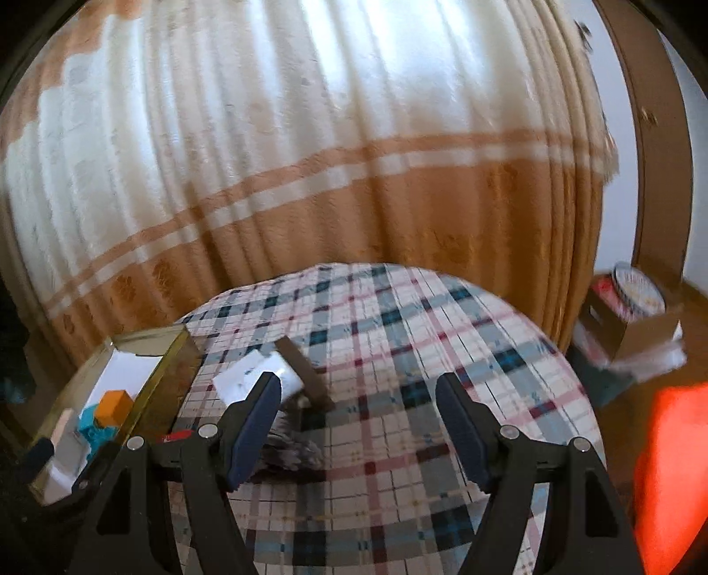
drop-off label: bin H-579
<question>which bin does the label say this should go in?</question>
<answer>it should go in bin H-579.</answer>
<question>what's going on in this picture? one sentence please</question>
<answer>a robot's gripper fingers reach over a table with a checked cloth and a few small items on it, with a box of things at the left and a long curtain behind.</answer>
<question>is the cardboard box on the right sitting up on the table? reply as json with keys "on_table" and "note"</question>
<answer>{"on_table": false, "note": "the box on the right is off the table, in the background beyond it"}</answer>
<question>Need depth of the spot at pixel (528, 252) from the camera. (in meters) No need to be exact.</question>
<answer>0.53 m</answer>
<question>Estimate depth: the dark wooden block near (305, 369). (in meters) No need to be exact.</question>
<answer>0.22 m</answer>
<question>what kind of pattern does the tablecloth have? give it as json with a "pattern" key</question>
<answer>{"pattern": "plaid"}</answer>
